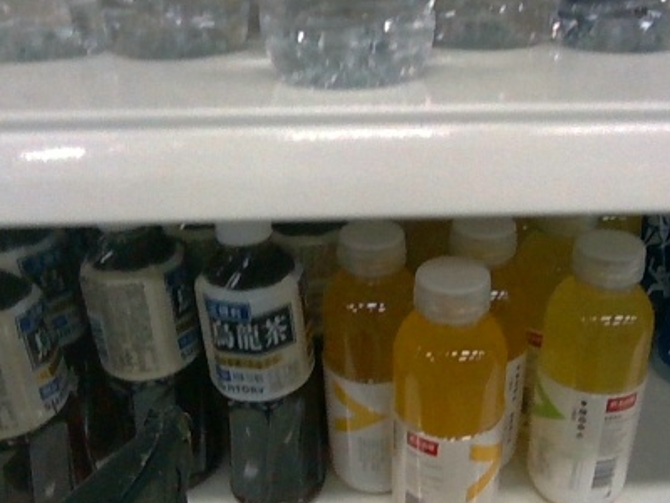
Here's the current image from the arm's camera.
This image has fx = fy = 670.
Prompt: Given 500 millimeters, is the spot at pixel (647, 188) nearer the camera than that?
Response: yes

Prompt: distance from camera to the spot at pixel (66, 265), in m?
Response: 0.430

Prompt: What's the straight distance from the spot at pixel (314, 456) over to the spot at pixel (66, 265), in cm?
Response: 19.6

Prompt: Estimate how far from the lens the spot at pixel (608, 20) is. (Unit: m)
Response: 0.280

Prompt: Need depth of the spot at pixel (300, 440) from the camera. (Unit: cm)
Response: 42.1

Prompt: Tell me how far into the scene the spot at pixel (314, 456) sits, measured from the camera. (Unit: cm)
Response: 43.8

